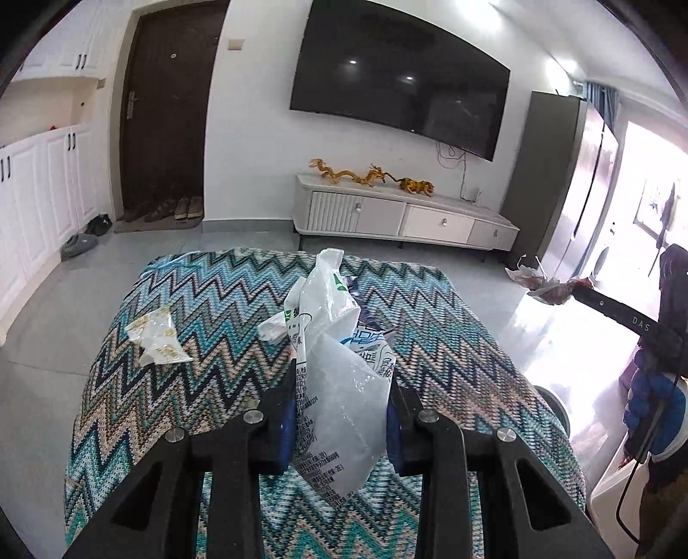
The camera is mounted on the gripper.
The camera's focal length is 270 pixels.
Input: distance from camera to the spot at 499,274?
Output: The depth is 1839 mm.
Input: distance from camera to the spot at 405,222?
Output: The depth is 1572 mm.
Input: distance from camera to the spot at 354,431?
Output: The depth is 93 mm.
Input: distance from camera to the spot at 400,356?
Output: The depth is 334 mm.
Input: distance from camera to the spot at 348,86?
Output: The depth is 1149 mm.
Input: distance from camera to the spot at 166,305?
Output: The depth is 322 mm.
